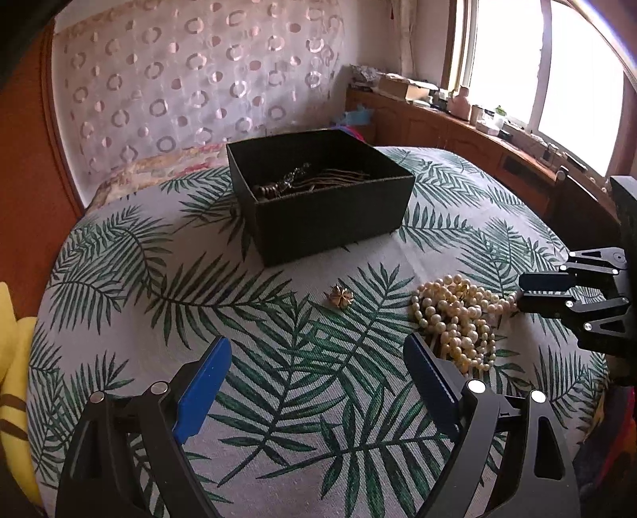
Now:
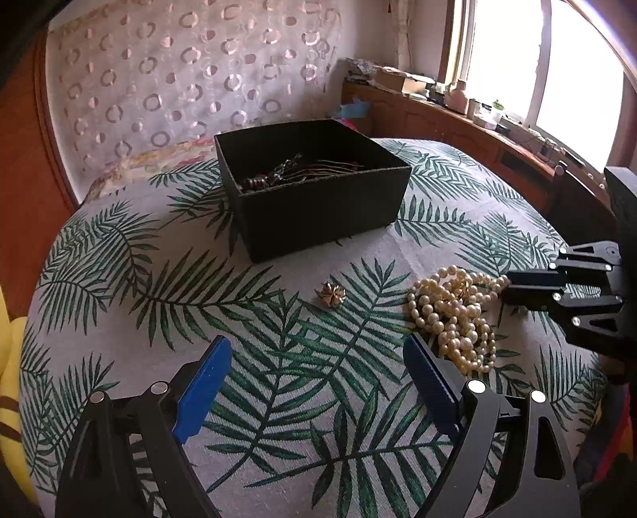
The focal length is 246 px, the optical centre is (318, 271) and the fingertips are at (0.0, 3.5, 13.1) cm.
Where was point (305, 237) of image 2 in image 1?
[315, 242]
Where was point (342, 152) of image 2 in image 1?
[349, 161]
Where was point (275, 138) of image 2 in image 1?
[284, 148]
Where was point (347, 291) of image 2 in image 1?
[355, 294]
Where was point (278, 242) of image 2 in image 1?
[290, 247]
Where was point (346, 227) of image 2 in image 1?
[353, 234]
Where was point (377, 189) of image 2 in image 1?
[382, 197]
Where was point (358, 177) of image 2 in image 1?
[364, 187]
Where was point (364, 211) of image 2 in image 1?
[370, 219]
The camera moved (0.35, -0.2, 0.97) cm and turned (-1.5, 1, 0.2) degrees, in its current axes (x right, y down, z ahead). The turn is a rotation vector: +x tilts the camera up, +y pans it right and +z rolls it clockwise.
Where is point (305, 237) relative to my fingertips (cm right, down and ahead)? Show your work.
Same point in image 1: (315, 242)
Lens distortion: small
Without the rotation = (315, 242) rotated by (1.5, -1, -0.2) degrees = (311, 235)
Shift in x = 311 - 305 = 6 px, too small to triangulate
Depth: about 16.6 cm
Right of the camera = (x - centre x) * depth / focal length = (305 - 318) * 16.6 / 246 = -0.9 cm
Down from the camera = (y - centre y) * depth / focal length = (237 - 271) * 16.6 / 246 = -2.3 cm
Offset = (right, down, depth) - fingertips = (-0.9, -2.3, 16.6) - (0.0, 3.5, 13.1) = (-0.9, -5.8, 3.5) cm
If I closed now, would that point be between the fingertips? no
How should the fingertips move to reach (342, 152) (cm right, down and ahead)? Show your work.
Same point in image 1: (349, 161)
Lens distortion: small
Without the rotation = (349, 161) rotated by (1.5, -1, -0.2) degrees = (345, 153)
Shift in x = 345 - 342 = 3 px, too small to triangulate
Depth: about 22.7 cm
Right of the camera: about 2.5 cm
Down from the camera: about -12.0 cm
Offset = (right, down, depth) - fingertips = (2.5, -12.0, 22.7) - (0.0, 3.5, 13.1) = (2.5, -15.5, 9.6) cm
If I closed now, would that point be between the fingertips? no
